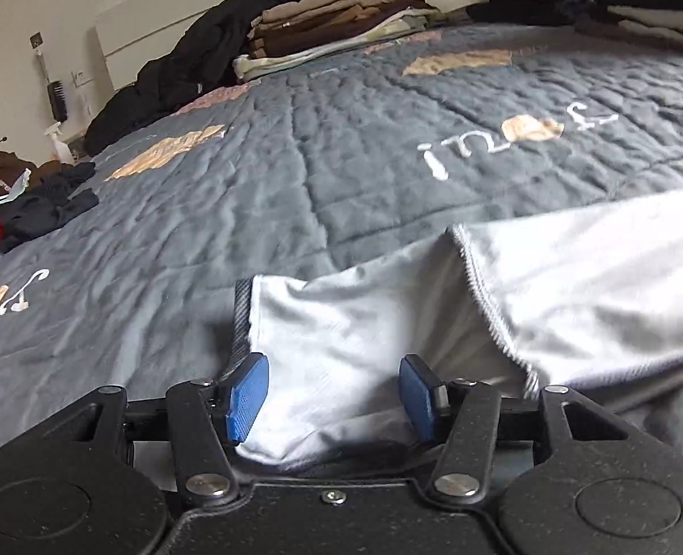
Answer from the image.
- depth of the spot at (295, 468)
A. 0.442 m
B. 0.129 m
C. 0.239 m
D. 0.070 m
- B. 0.129 m
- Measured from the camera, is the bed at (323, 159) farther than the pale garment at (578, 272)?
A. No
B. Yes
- B. Yes
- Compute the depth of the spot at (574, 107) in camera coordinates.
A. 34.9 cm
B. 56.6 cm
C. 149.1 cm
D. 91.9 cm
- A. 34.9 cm
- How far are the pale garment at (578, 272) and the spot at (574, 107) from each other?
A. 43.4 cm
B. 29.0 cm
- B. 29.0 cm
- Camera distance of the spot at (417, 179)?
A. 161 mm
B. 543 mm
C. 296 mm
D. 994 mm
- C. 296 mm
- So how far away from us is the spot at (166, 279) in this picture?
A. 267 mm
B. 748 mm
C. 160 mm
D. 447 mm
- A. 267 mm
